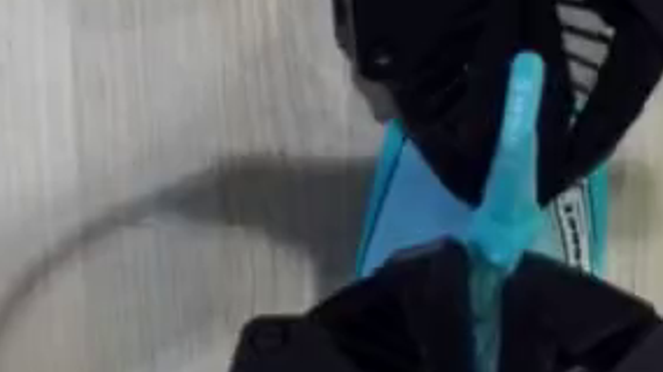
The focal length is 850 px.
Is it more than 50 centimetres from the camera to the surface at 359,224? True or false? Answer: False
Work out how far the surface at 31,140 is from the surface at 61,233. Answer: 3.2 centimetres
how far the surface at 284,68 from the surface at 250,149 Answer: 3.1 centimetres
